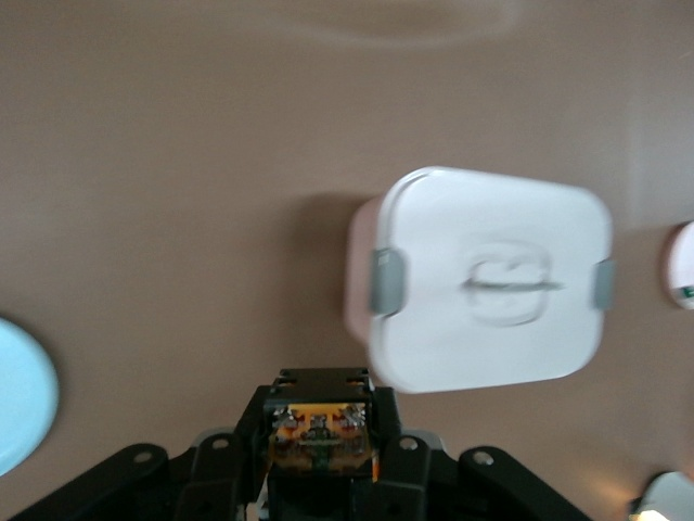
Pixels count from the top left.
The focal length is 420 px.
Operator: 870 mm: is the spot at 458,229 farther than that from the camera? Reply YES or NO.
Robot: NO
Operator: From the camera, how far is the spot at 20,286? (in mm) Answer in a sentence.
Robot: In camera coordinates, the spot at 20,286 has a depth of 431 mm.
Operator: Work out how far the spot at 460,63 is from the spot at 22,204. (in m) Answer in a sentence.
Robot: The vector from the spot at 460,63 to the spot at 22,204 has a length of 0.572 m.
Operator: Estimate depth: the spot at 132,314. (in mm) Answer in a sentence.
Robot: The camera is separated from the spot at 132,314 by 473 mm.
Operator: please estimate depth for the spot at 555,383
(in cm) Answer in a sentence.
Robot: Measured from the camera, the spot at 555,383 is 73.6 cm away.
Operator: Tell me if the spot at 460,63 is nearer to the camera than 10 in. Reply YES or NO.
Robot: NO
